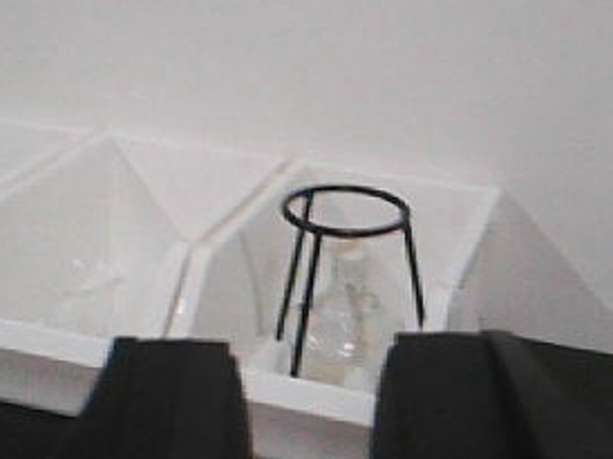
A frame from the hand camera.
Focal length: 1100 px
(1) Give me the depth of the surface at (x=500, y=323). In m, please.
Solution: 0.825
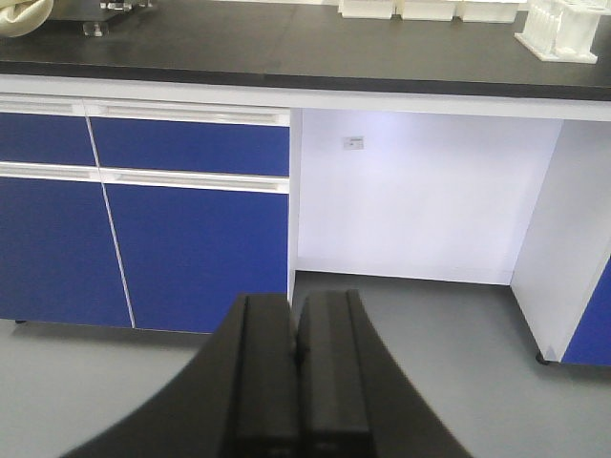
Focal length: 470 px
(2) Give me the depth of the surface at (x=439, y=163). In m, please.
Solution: 1.243
